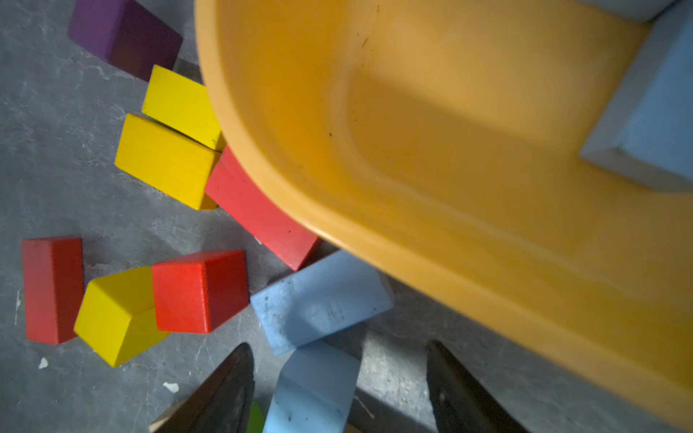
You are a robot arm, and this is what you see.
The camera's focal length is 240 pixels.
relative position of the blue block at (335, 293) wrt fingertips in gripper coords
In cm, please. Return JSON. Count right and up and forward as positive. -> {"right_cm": -0.2, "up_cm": 1.4, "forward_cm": 1.5}
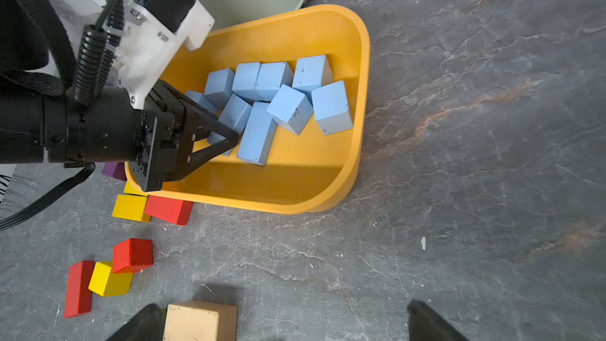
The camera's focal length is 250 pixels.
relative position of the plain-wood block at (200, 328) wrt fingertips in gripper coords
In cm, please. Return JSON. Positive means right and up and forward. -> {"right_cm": -7.3, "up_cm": -12.1, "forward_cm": 7.4}
